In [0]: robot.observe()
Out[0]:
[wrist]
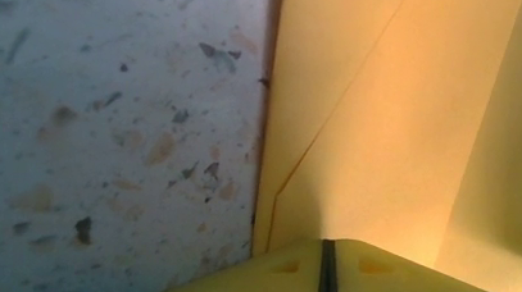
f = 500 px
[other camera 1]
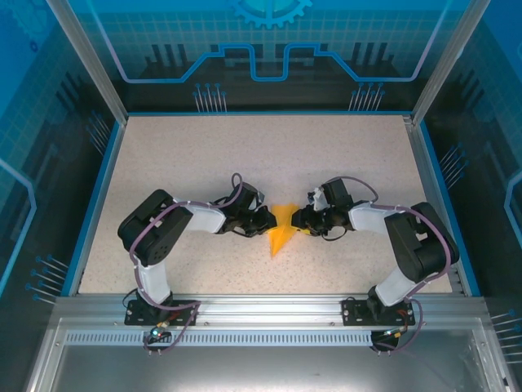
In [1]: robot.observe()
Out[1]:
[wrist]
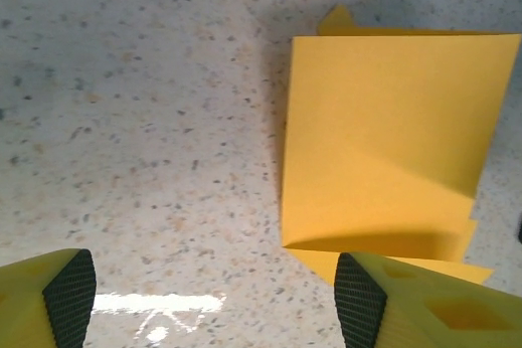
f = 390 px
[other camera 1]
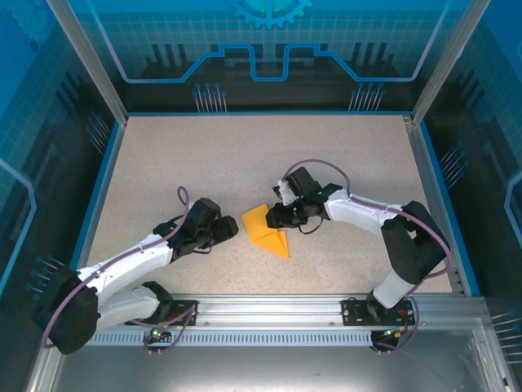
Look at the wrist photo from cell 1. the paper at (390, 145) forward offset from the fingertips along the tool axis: 79 mm
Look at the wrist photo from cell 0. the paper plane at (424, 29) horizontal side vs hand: Right
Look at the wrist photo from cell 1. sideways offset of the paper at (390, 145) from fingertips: 75 mm right
